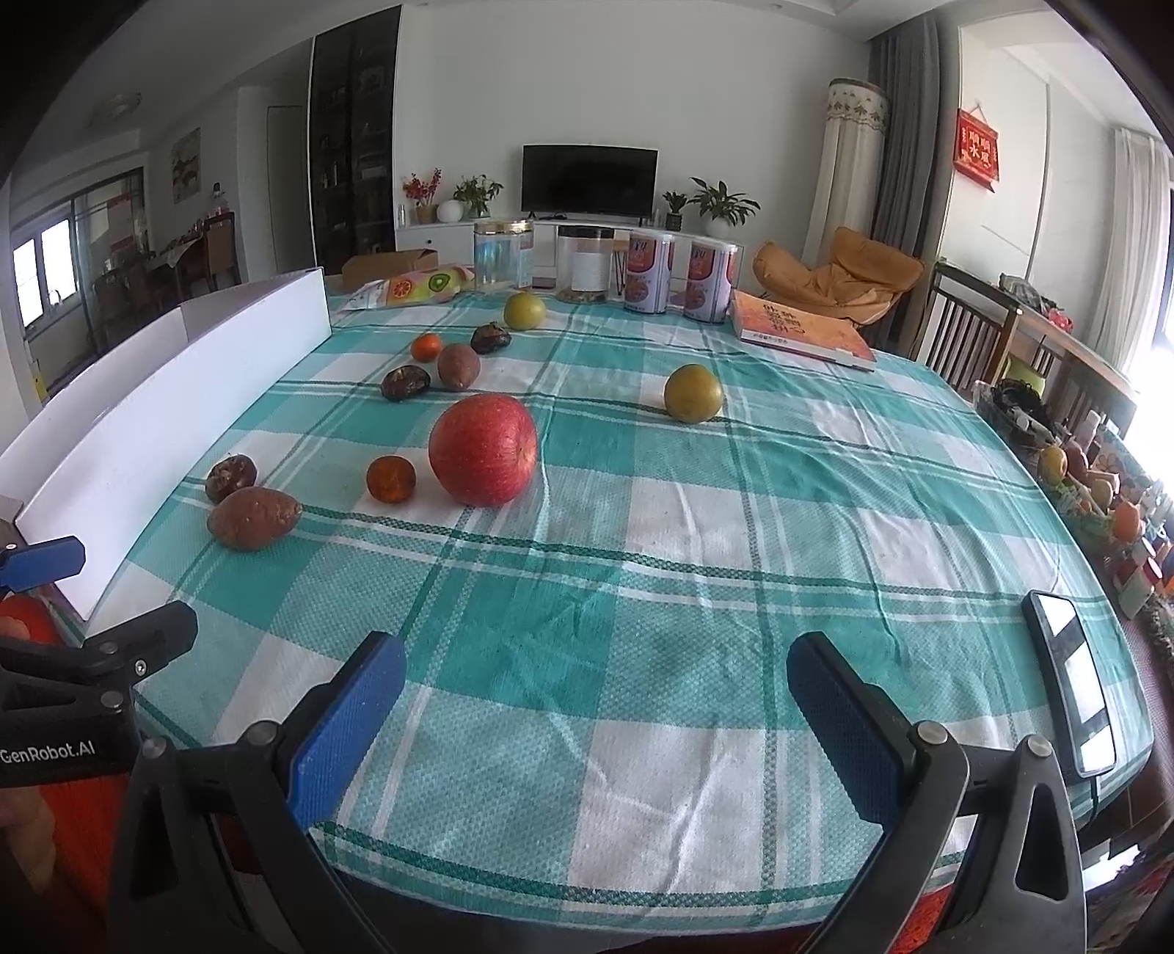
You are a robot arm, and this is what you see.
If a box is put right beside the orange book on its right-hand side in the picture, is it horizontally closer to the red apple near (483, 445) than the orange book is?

No.

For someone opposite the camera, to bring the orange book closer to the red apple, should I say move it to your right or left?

Right.

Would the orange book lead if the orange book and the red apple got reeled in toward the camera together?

No.

